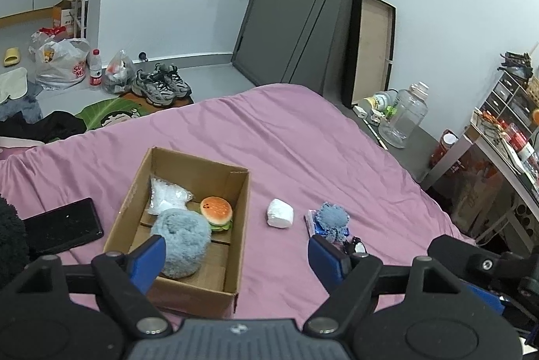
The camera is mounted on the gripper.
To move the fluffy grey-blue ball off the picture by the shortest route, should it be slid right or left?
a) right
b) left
b) left

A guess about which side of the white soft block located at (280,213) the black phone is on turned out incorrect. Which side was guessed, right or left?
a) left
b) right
b) right

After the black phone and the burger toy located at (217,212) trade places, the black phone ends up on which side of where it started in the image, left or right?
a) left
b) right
b) right

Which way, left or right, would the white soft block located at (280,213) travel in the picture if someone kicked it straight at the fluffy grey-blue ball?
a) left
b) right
a) left

